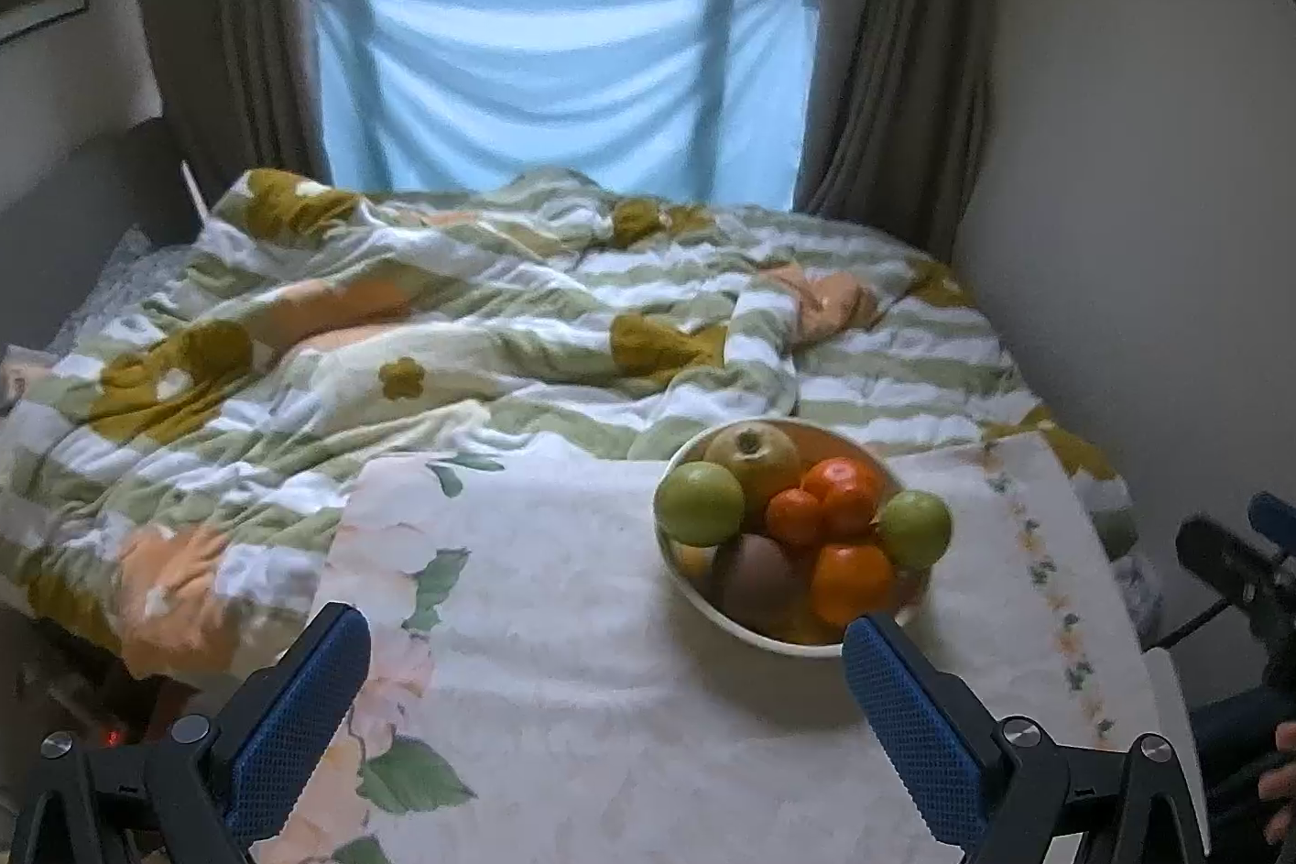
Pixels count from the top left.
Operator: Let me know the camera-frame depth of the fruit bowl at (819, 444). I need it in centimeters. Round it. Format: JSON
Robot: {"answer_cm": 43}
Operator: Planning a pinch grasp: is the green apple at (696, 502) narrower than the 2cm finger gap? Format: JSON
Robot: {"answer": false}
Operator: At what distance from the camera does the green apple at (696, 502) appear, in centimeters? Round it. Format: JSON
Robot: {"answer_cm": 33}
